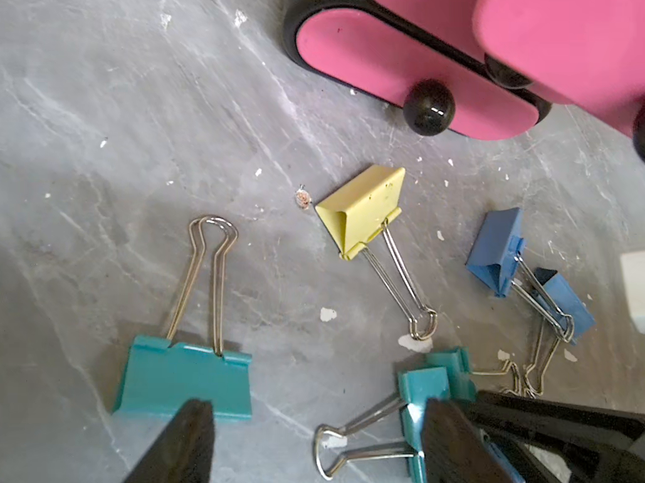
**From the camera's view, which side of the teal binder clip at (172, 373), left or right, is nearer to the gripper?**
right

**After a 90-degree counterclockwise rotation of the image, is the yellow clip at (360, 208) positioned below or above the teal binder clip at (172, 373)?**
above

